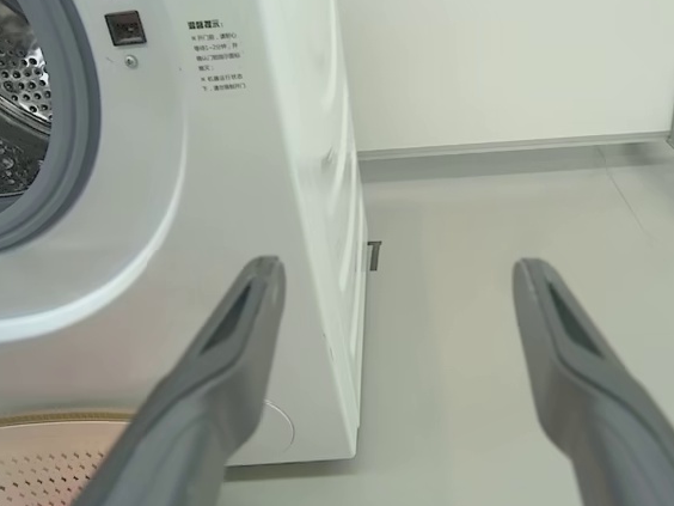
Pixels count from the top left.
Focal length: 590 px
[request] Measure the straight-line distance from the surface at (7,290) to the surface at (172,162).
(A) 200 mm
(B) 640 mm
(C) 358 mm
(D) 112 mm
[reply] (A)
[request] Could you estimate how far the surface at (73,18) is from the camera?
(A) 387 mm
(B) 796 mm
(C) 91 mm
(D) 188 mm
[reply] (A)
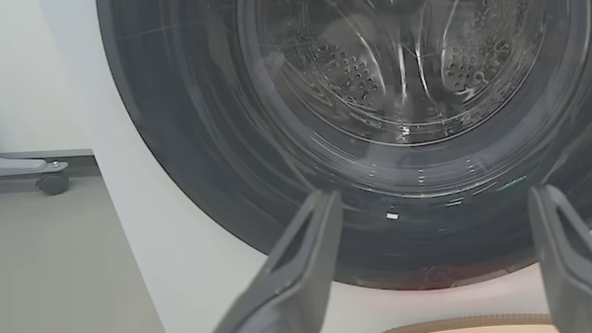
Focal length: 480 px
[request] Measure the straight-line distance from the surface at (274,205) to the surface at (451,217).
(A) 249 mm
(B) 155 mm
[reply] (B)
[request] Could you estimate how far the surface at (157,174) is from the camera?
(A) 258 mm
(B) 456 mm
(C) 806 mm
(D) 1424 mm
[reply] (B)
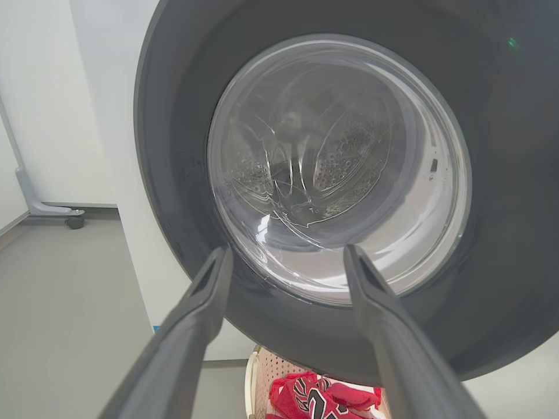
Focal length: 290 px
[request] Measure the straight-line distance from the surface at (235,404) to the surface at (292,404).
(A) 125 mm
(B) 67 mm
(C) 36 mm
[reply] (A)
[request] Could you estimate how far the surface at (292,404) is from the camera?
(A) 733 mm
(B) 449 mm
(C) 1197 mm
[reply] (B)
